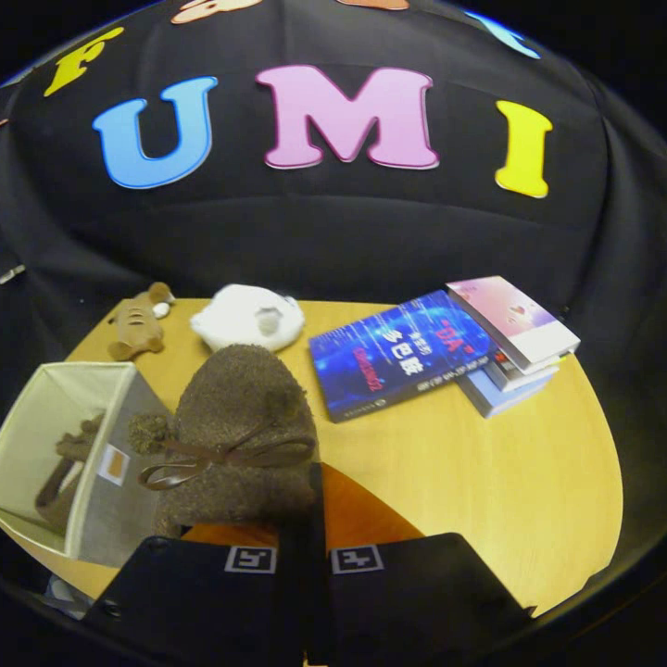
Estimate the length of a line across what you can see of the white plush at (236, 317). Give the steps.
Real size ≈ 19.6 cm
Opposite edges: (192, 317), (305, 319)
Apparent size = √((305 - 192)² + (319 - 317)²) = 113 px
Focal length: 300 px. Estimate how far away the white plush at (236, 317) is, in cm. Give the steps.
Depth = focal length × real size / apparent size = 300 × 19.6 / 113 = 52.0 cm
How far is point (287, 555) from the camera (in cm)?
6.9
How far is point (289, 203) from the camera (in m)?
0.591
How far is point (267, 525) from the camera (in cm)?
9.0
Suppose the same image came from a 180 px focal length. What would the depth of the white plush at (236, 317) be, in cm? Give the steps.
Depth = focal length × real size / apparent size = 180 × 19.6 / 113 = 31.2 cm
